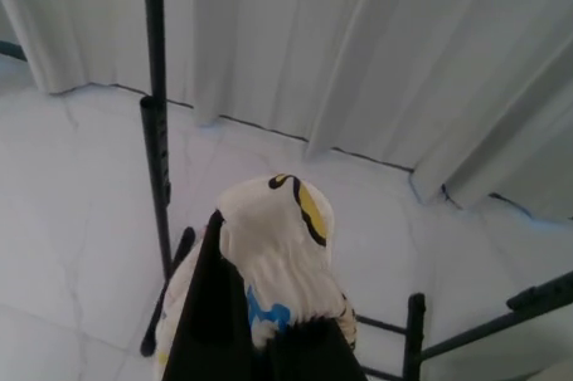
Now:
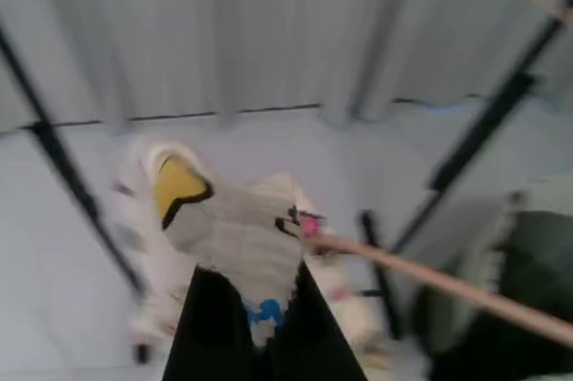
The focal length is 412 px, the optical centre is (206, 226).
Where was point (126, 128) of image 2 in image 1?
[212, 123]
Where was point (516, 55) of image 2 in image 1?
out of view
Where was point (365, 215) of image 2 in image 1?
[421, 300]
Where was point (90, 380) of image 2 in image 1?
[91, 351]
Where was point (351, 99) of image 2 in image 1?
[449, 178]
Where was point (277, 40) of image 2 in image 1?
[398, 93]
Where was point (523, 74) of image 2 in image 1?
out of view
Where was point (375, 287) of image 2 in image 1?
[401, 374]
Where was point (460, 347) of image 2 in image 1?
out of view
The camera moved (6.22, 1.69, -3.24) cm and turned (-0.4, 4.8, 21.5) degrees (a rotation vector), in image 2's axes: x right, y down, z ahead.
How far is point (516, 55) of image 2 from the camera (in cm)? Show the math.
Match in image 1: out of view, so can't triangulate
Depth by eye ~ 131.7 cm
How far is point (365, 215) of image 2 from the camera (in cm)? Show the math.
Match in image 1: (421, 300)
Lens distortion: small
Without the rotation = (421, 300) rotated by (0.4, -4.8, -21.5) degrees = (390, 220)
Shift in x = 390 - 365 = 25 px
Pixels from centre = 390 - 206 = 184 px
Depth = (focal length * move right - pixels from centre * move ahead) / shift = (412 * 6.22 - 184 * (-3.24)) / 25 = (2562.64 - (-596.16)) / 25 = 3158.8 / 25 = 126.4 cm
